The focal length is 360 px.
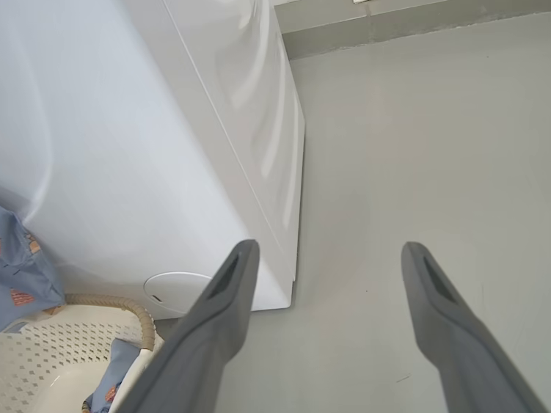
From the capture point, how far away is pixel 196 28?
0.930ft

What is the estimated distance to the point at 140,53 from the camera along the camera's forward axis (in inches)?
8.82

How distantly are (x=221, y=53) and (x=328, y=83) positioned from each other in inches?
21.09

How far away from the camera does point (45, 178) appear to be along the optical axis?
312 millimetres

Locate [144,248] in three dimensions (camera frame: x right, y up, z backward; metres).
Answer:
(-0.125, -0.040, -0.371)

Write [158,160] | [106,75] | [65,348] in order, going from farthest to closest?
[65,348] → [158,160] → [106,75]

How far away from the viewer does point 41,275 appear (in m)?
0.376

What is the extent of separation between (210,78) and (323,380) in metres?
0.325

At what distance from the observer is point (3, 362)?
1.514 ft

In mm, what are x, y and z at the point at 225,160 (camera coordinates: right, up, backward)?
(-41, 39, -311)

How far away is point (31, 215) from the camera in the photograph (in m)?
0.348

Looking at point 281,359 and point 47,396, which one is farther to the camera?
point 47,396

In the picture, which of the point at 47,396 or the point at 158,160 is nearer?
the point at 158,160

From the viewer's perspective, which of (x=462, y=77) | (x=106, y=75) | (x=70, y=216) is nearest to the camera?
(x=106, y=75)

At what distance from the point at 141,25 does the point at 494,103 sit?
0.614m

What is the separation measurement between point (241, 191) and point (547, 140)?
491mm

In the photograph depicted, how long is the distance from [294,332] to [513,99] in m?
0.547

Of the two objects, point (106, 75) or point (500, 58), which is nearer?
point (106, 75)

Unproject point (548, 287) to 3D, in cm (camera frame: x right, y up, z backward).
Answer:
(30.5, -9.3, -38.0)

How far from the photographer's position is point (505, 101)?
23.77 inches

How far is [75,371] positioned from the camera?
50.6cm

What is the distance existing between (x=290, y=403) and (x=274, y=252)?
0.159 meters

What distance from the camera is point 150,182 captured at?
0.304 meters
